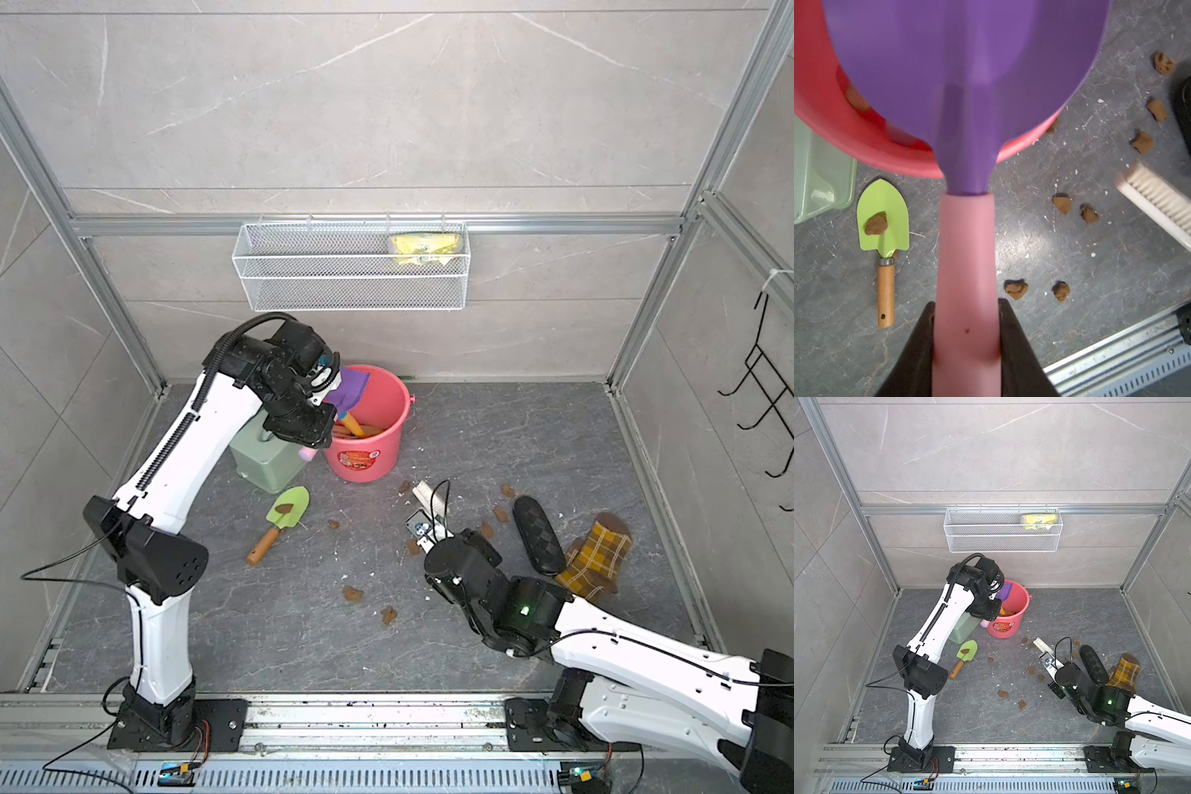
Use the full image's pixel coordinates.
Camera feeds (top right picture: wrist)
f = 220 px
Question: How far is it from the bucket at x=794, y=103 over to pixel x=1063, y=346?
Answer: 168 mm

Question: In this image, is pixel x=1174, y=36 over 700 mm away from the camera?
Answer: no

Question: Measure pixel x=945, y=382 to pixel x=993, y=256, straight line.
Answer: 37 mm

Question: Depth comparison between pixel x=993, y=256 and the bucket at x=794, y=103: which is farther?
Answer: the bucket at x=794, y=103

